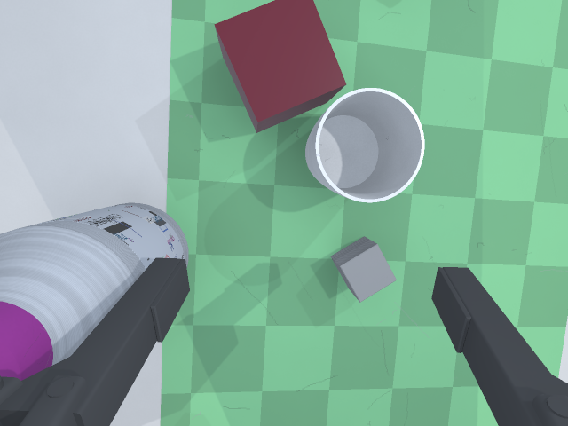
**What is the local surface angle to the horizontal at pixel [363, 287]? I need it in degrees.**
0

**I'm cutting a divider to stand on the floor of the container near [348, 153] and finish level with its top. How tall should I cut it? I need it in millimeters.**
49

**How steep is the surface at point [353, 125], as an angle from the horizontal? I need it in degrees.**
0

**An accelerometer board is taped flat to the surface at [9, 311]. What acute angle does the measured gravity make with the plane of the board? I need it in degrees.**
0

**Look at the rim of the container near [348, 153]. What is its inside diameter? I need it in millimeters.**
48

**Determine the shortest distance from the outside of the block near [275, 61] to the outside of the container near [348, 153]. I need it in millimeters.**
5

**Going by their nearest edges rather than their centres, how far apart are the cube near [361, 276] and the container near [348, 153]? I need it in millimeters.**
30

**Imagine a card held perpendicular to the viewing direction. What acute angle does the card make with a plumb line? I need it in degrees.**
82

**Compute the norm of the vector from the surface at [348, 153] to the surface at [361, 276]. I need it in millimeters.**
72

